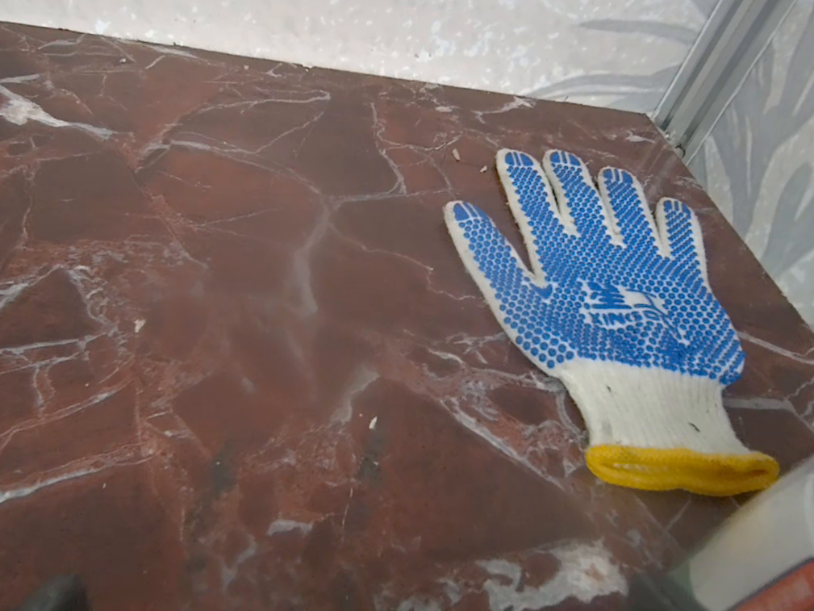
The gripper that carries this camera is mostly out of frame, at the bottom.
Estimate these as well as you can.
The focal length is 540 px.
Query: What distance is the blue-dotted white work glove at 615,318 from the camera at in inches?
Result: Approximately 10.4 inches.
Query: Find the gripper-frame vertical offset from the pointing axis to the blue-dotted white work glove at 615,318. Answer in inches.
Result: Down by 1.7 inches.
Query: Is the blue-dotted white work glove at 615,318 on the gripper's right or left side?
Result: Right.
